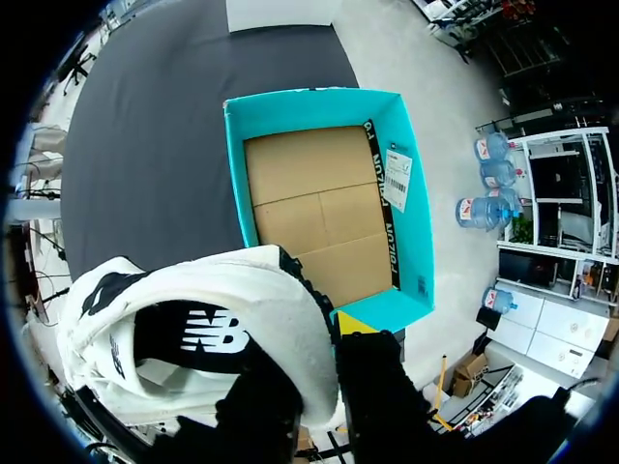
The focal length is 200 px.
[request] What depth does the camera see the open teal shoebox at (329, 97) at in m?
[reply] 0.261 meters
[request] What's the distance from my viewpoint to the spot at pixel (307, 97) in m?
[reply] 0.249 meters
[request] Does the gap between the lens and the spot at pixel (297, 119) exceed 0.2 meters? Return a boolean.
[reply] True
[request] At what distance from the camera does the spot at pixel (227, 83) appear in m?
[reply] 0.325 meters
[request] distance from camera to the spot at pixel (414, 122) in m?
[reply] 1.336 meters
[request] Which is the far one, the spot at pixel (176, 150) or the spot at pixel (477, 211)?
[reply] The spot at pixel (477, 211)
